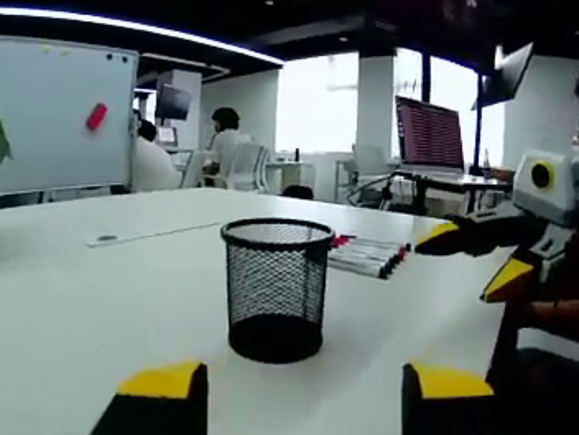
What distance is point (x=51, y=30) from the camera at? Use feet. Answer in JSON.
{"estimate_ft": 11.1}
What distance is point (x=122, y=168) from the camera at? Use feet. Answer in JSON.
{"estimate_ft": 4.6}
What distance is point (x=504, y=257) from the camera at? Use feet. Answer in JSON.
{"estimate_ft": 1.8}
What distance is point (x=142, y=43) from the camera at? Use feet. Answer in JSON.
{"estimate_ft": 15.8}
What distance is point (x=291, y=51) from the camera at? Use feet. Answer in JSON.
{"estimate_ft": 18.3}
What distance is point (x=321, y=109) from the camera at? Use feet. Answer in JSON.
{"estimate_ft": 18.2}
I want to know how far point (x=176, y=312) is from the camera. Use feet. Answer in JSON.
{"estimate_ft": 1.1}
